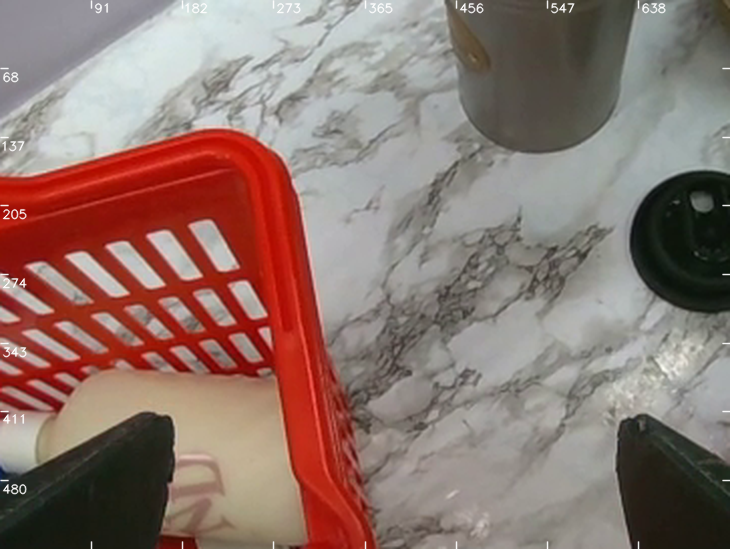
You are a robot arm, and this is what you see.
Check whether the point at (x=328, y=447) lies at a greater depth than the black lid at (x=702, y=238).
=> no
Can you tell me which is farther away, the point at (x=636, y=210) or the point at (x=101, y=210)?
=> the point at (x=636, y=210)
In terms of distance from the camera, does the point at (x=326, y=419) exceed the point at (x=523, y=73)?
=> no
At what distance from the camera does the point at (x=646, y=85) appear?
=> 51 centimetres
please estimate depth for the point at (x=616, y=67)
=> 46 centimetres
